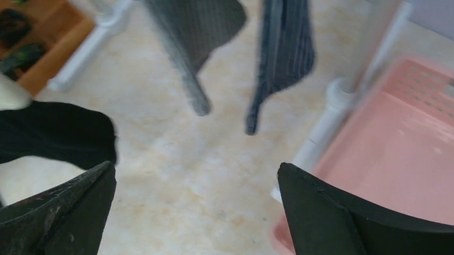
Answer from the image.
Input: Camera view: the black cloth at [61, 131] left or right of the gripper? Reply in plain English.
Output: To center on the black cloth at [61, 131], the arm must translate left.
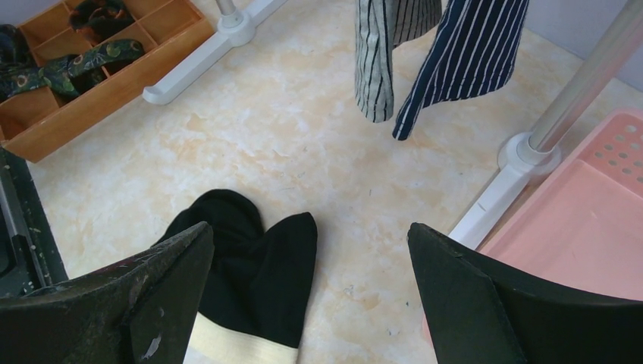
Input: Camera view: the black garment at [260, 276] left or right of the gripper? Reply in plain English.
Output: To center on the black garment at [260, 276], the arm must translate left.
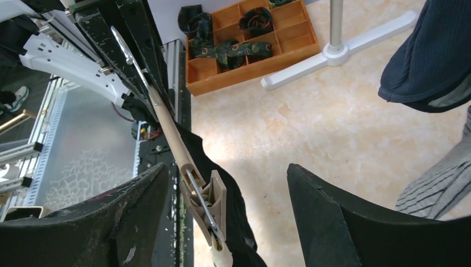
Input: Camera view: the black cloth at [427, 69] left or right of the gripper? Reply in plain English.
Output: To center on the black cloth at [427, 69], the arm must translate right.
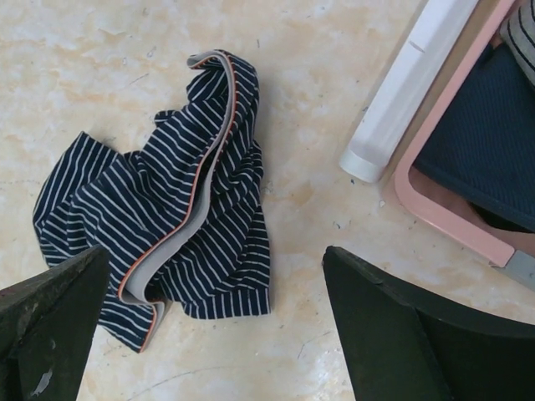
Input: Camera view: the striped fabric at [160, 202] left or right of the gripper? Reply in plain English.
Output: To center on the striped fabric at [160, 202], the arm must translate left.
